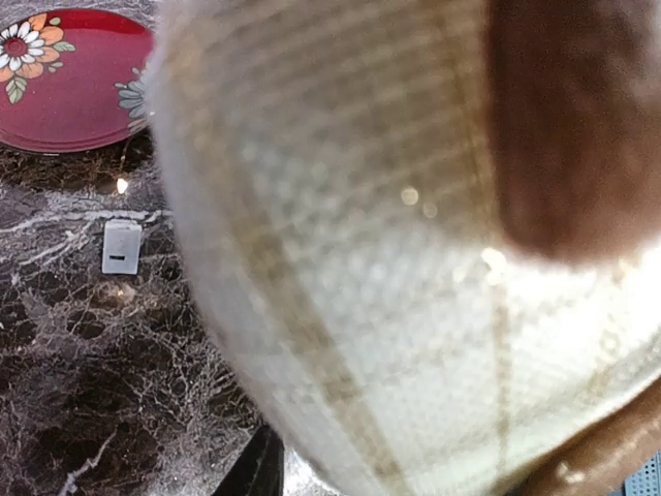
Q: Give the along-axis distance from the fingertip plane to the red flowered plate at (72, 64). Answer in cm.
A: 16
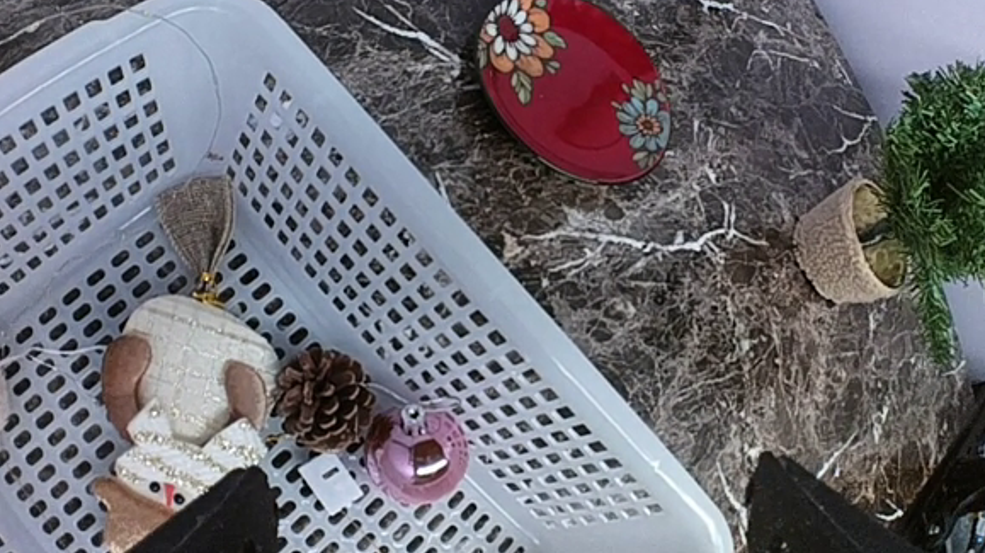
Q: Give the along-axis distance from the fingertip plane to the pine cone. Answer in cm.
A: 11
